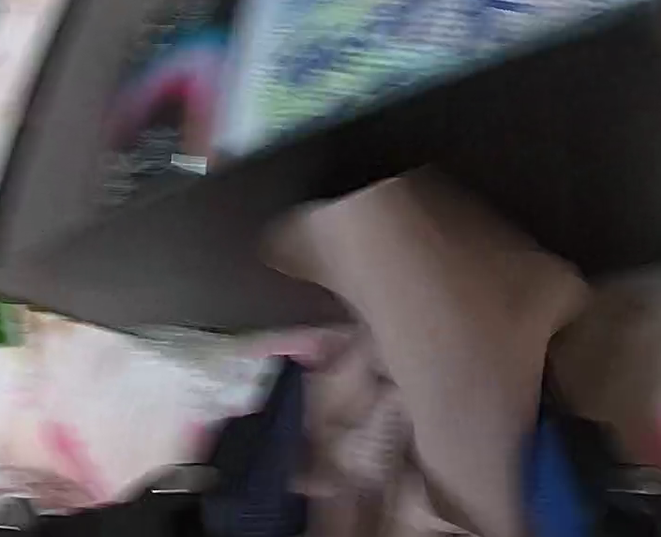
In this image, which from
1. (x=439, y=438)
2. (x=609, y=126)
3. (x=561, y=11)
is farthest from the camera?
(x=561, y=11)

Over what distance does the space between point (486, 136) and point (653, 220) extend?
4.9cm

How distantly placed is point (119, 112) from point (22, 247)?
10.2cm

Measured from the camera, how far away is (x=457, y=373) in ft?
0.330

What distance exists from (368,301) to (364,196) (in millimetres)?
20

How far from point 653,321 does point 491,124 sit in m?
0.073

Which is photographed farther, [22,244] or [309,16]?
[22,244]

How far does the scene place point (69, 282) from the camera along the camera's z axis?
7.49 inches

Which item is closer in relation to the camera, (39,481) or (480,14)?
(480,14)

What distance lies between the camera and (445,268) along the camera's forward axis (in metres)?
0.099

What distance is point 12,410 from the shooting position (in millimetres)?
398

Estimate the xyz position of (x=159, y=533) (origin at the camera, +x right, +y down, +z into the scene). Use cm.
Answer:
(-2.4, 3.6, 7.2)

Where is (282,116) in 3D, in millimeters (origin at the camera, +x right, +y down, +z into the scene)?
(-18, -56, 210)

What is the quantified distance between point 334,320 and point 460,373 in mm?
97

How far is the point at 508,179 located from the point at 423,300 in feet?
0.087

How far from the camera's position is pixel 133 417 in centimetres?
27.7

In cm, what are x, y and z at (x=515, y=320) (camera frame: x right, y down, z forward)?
(3.4, 1.0, 10.2)

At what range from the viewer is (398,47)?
0.178 meters

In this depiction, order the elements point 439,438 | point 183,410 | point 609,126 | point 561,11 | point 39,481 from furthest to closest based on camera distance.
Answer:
point 39,481
point 183,410
point 561,11
point 439,438
point 609,126

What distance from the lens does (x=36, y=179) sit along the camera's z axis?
0.904 ft

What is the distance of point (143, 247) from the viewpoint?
0.150 meters

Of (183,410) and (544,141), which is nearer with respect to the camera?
(544,141)

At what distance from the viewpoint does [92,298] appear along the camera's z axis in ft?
0.681
